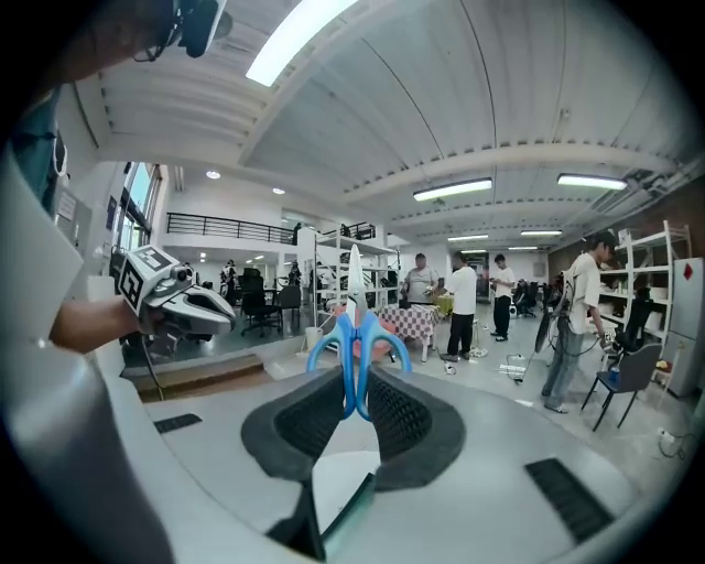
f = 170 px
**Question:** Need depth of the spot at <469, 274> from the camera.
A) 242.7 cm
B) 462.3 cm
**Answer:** A)

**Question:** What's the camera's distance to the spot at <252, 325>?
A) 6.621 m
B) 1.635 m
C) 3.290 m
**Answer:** C)

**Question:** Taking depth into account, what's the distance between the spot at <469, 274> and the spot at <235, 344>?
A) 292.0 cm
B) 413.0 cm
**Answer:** B)

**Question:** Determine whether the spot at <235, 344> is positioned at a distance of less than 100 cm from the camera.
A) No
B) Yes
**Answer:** A)

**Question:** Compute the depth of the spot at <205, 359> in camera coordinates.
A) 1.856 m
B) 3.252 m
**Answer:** A)

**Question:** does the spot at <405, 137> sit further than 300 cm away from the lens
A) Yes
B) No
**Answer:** B)

